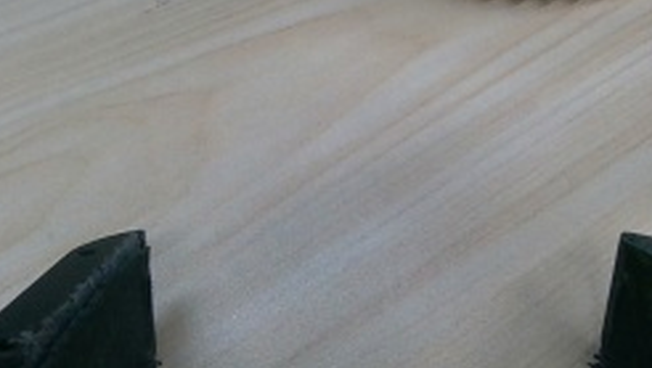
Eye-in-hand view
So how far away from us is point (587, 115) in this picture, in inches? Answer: That's 5.3 in.
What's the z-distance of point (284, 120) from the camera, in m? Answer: 0.136 m or so.
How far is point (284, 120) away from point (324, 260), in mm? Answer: About 37 mm apart.
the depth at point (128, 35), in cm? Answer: Depth: 15.0 cm.
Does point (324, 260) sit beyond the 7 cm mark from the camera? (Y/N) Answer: Y
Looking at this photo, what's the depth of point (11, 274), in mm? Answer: The depth is 117 mm.
